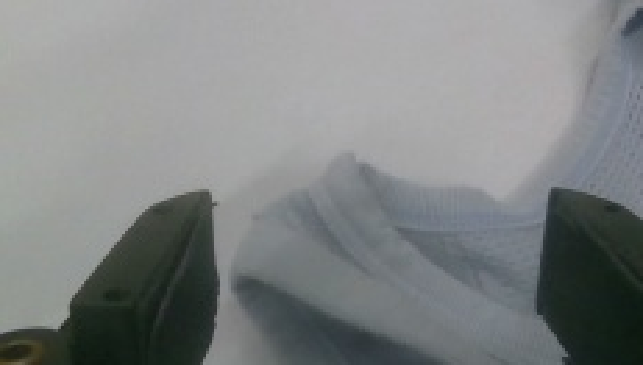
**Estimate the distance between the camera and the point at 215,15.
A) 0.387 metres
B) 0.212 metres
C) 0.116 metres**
B) 0.212 metres

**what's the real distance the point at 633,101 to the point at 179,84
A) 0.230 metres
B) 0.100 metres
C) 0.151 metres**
C) 0.151 metres

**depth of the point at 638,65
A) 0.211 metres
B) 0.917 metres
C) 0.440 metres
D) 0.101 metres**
A) 0.211 metres

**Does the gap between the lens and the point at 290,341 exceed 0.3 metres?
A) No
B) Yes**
A) No

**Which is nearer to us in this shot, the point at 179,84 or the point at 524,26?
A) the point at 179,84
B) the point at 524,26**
A) the point at 179,84

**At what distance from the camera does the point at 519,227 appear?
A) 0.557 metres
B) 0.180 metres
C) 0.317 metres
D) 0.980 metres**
B) 0.180 metres

